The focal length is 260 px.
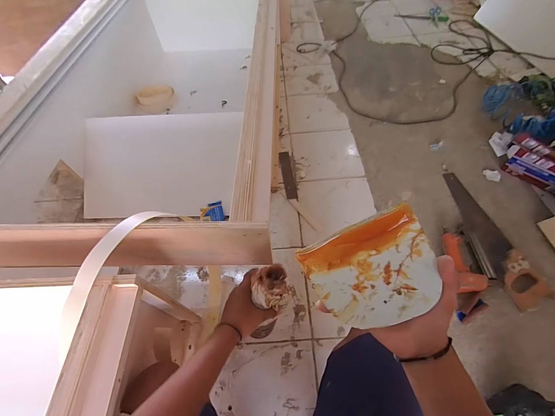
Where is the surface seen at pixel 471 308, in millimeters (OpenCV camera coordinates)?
(592, 305, 799)

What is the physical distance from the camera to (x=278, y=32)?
172.1 centimetres

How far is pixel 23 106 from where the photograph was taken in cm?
84.5

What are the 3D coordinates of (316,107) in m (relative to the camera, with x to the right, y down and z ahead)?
(0.209, -0.538, 1.402)

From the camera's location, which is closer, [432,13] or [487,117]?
[487,117]

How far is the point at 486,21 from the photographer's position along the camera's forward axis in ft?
5.926

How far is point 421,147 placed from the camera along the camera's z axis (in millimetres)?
1197

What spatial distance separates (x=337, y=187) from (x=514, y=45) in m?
1.690

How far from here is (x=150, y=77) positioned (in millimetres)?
1544

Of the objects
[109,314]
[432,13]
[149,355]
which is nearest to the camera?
[109,314]

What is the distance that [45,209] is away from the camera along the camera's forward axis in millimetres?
1155

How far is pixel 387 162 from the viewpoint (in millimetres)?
1171

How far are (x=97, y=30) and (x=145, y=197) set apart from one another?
78.1 cm

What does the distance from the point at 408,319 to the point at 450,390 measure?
86mm

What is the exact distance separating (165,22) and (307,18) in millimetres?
1050

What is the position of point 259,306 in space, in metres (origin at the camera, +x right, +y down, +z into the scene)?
(-0.034, 0.190, 0.507)

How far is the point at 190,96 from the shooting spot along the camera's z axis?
148.6cm

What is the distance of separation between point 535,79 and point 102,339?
2.027m

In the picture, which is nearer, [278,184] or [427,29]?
[278,184]

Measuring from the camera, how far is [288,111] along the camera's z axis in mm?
1389

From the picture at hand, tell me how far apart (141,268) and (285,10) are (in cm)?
176.0

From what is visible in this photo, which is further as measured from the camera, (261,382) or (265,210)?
(261,382)

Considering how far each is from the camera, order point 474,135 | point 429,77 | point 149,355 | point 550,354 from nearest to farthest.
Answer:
point 149,355
point 550,354
point 474,135
point 429,77
